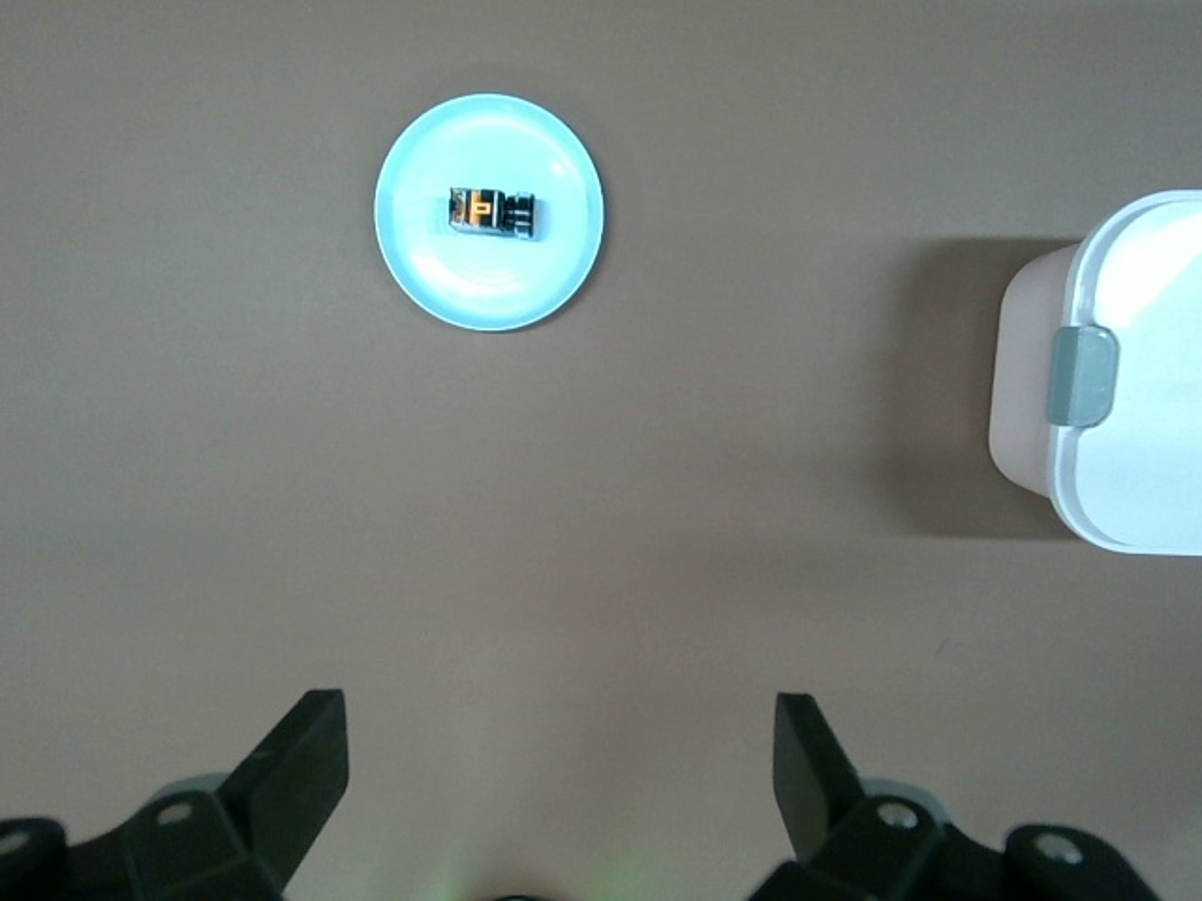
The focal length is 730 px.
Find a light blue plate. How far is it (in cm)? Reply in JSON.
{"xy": [485, 282], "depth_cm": 60.7}
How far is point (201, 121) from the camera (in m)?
0.592
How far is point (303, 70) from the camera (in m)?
0.586
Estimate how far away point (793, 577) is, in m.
0.648
